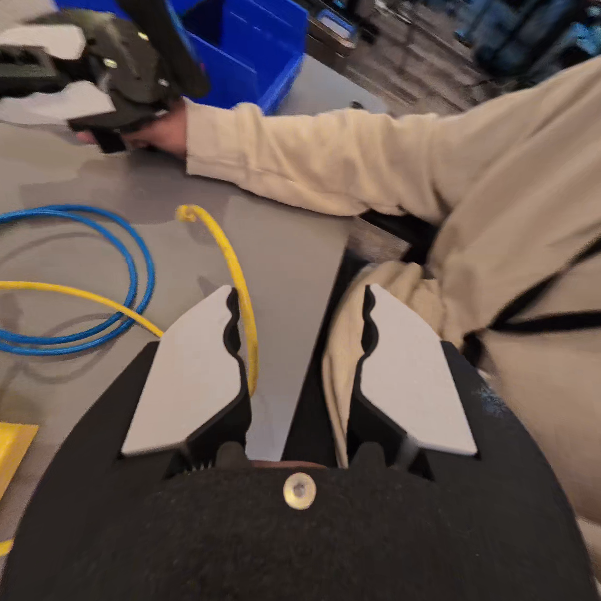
> Which one is less deep in the scene, the blue bin located at (258, 50) or the counter located at (288, 263)?
The counter is in front.
> What is the true 3D distance from the counter located at (288, 263) to pixel (519, 142)? Report lengths in meters.
Best guess: 0.301 metres.
> Work out whether pixel (42, 140) or pixel (562, 441) is the more distant one.
It's pixel (42, 140).
> depth of pixel (249, 413)
Report lengths in meters.
The depth is 0.076 metres.
> How far would I have to move to get from the blue bin located at (258, 50) to pixel (393, 359) in a straight line? Report lengths in meters.
My estimate is 0.616 metres.
> how far away is pixel (519, 142) from the camera in this shot
Report lengths in meters.
0.304 metres, roughly.
> what depth is pixel (417, 82) at
Report lengths in meters.
I'd say 2.156 metres.
> Estimate how far pixel (249, 413) lies from pixel (562, 441) in the physical scene. Report lengths in meters.
Just about 0.302 metres.
